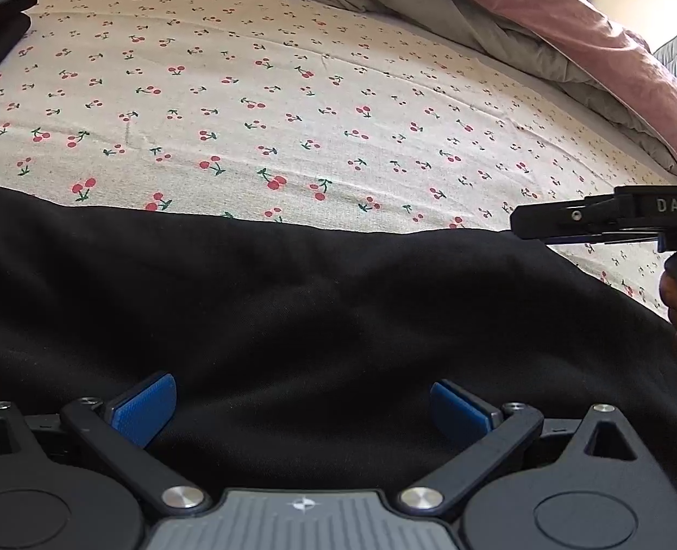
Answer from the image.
### Judging by depth only, is the spot at pixel (99, 145) nearer to the viewer than the spot at pixel (573, 38)?
Yes.

### The spot at pixel (614, 124) is further than the spot at pixel (209, 368) by how much (millimeters)?
517 mm farther.

### Quick one: depth of the spot at pixel (68, 330) (millimeters)?
Maybe 129 mm.

### what is distance of the spot at pixel (484, 479) to the camera
Answer in millimeters.
68 mm, roughly.

